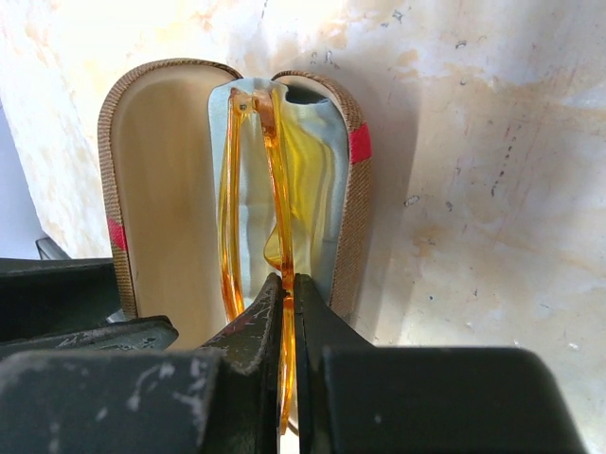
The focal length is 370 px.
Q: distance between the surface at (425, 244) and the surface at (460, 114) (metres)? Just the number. 0.045
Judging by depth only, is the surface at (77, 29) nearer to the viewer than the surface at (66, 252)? yes
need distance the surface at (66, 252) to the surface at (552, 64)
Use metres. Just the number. 0.561
